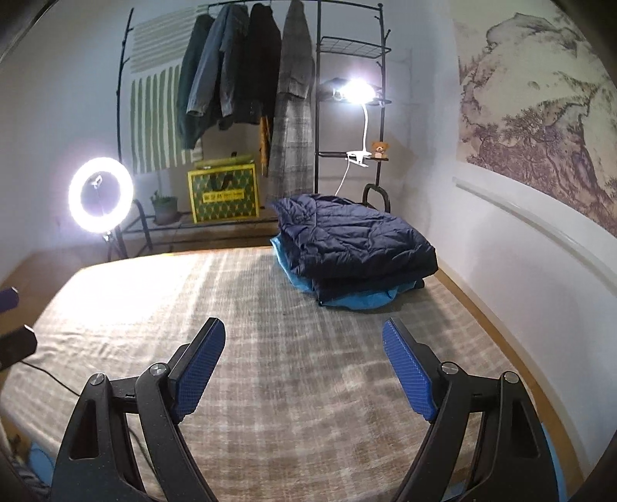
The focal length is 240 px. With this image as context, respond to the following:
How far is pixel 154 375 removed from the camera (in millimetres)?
65

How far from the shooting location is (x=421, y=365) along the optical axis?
0.074 metres

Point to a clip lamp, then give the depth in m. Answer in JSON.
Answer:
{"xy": [357, 91], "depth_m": 0.724}

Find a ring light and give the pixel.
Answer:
[101,195]

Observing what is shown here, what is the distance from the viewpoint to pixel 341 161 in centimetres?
144.1

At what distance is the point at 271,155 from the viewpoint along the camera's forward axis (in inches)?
34.85

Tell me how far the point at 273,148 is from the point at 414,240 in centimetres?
68.2

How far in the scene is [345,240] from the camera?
17.27 inches

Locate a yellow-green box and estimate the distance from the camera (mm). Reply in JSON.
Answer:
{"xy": [224, 193], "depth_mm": 1028}

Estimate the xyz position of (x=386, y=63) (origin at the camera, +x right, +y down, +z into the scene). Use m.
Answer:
(0.560, -1.287, 1.126)

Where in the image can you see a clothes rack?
(318,122)

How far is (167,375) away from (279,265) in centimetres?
52.4

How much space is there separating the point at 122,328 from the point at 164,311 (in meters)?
0.105

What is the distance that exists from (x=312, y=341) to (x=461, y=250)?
3.360 feet

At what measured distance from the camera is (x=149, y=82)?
73.5 cm

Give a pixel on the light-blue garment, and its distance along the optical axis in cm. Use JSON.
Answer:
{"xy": [359, 300], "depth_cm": 42.2}

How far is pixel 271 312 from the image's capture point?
1.438 ft

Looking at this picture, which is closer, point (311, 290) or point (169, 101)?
point (311, 290)

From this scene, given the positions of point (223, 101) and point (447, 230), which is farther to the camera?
point (447, 230)

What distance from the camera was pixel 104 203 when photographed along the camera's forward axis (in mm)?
603

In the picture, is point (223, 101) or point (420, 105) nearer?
point (223, 101)

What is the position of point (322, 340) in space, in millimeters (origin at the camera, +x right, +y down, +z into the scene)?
(31, 144, 382)
